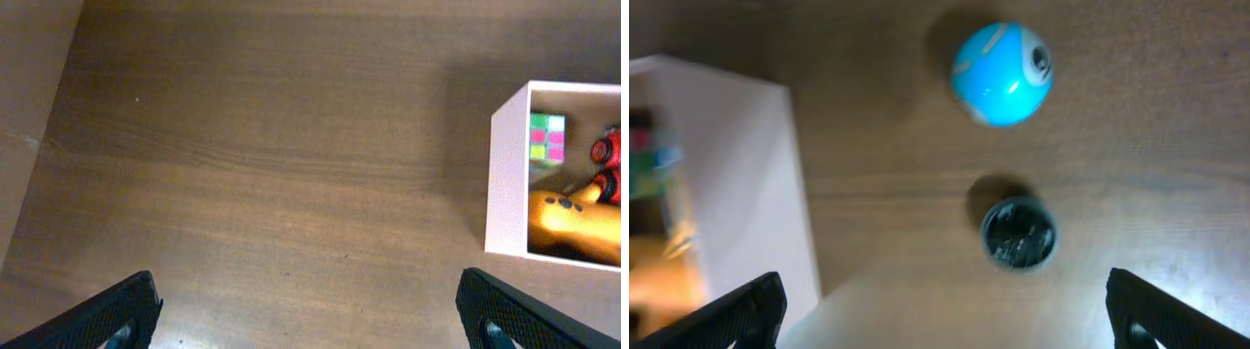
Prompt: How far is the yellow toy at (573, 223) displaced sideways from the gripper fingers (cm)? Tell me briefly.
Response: Close to 28.0 centimeters right.

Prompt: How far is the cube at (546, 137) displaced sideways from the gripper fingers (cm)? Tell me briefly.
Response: Close to 27.4 centimeters right.

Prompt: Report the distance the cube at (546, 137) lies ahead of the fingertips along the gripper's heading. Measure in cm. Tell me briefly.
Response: Roughly 27.6 centimeters ahead of the tips.

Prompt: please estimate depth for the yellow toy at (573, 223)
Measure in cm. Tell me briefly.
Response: About 33.4 centimeters from the camera.

